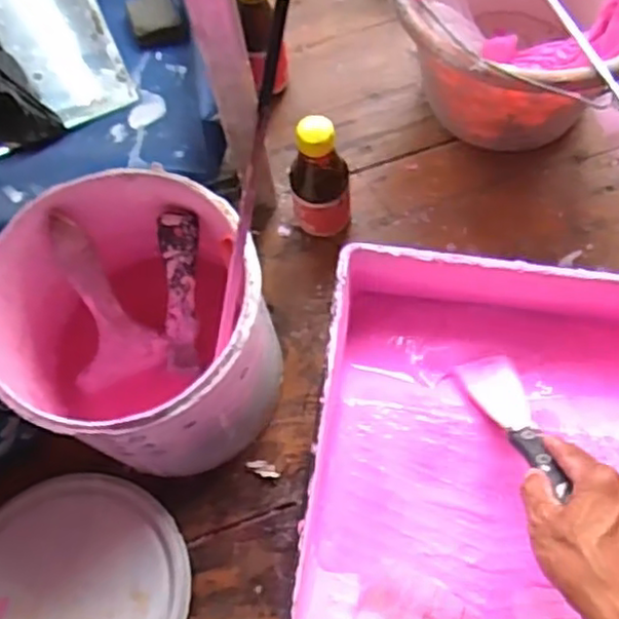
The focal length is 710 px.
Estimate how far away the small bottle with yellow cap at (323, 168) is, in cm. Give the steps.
Edge pixels: (318, 114), (322, 237)
Physical span: about 10.6 cm
Span in pixels = sqrt((322 - 318)^2 + (237 - 114)^2) = 123 px
Distance from the camera = focal length * physical span / span in pixels = 710 * 10.6 / 123 = 61.2 cm
